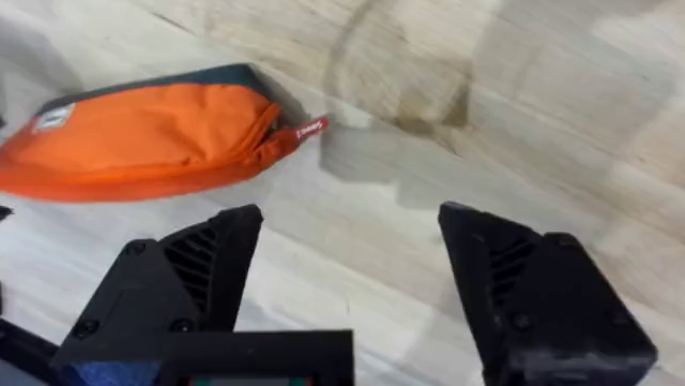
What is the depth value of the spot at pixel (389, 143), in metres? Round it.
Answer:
0.29
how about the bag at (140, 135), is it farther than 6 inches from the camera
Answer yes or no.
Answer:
Yes.
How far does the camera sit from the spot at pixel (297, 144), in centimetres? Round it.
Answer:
28
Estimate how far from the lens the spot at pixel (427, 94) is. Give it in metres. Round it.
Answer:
0.27
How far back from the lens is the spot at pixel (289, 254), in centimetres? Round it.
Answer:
36
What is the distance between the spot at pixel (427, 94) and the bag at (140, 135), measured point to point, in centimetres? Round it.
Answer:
19
